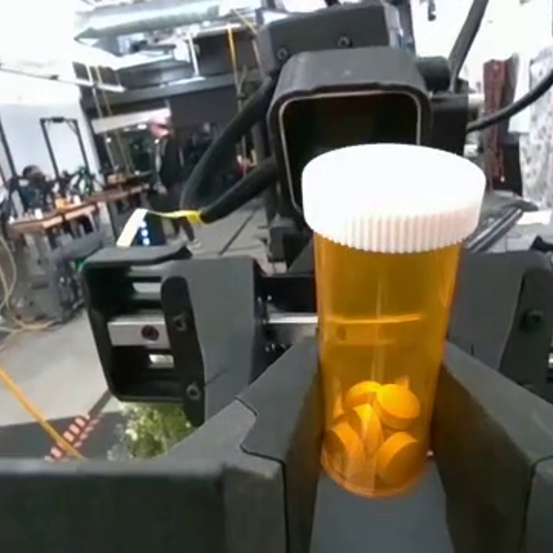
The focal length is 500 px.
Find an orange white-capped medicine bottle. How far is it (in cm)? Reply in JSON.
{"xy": [394, 194], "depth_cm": 6.5}
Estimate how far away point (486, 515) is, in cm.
7.3
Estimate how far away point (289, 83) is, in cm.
15.4
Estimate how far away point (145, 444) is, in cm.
45.8
